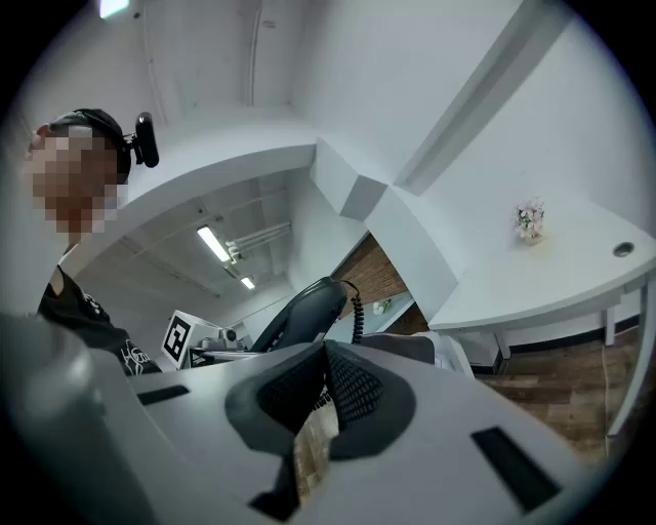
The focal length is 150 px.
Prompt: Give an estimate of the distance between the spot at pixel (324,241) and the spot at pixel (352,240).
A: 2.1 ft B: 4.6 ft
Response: A

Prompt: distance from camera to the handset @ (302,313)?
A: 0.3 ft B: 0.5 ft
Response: B

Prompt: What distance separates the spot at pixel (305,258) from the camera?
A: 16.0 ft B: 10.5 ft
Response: B

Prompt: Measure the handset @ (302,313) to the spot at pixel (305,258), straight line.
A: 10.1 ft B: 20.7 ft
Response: A

